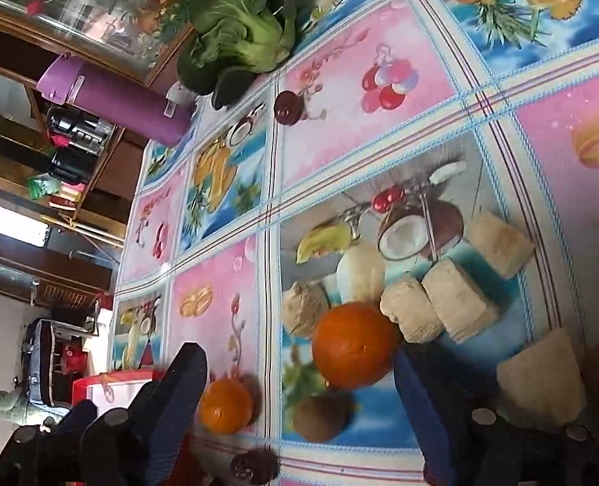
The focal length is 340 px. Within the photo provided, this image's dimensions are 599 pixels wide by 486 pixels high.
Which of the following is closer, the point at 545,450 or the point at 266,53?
the point at 545,450

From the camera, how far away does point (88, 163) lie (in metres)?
1.456

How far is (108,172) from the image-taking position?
4.638 feet

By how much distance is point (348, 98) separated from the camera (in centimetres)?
20.3

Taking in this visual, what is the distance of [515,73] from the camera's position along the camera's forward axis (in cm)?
12.2

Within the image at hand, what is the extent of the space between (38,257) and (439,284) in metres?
3.897

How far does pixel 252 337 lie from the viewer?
0.198 metres

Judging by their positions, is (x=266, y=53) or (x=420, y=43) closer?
(x=420, y=43)

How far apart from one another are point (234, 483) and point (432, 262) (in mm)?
169

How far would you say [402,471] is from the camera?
108 mm

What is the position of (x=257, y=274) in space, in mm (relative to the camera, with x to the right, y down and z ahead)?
(-26, 19, 211)

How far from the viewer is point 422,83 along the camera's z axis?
0.162 m

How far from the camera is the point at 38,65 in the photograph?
1.044 meters

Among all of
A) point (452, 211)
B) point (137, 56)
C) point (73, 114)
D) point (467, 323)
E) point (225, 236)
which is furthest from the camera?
point (73, 114)

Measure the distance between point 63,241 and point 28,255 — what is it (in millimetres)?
1002

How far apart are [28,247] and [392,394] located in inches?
153.60

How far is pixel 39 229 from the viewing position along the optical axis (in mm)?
3879

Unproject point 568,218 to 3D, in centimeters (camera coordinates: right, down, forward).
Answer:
(9.5, -1.0, 9.5)

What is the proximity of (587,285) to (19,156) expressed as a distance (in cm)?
236.7

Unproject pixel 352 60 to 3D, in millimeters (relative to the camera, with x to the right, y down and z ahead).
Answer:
(37, -126, 212)

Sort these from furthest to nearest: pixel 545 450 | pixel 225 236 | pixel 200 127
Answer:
pixel 200 127
pixel 225 236
pixel 545 450

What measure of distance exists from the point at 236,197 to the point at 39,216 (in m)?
2.277
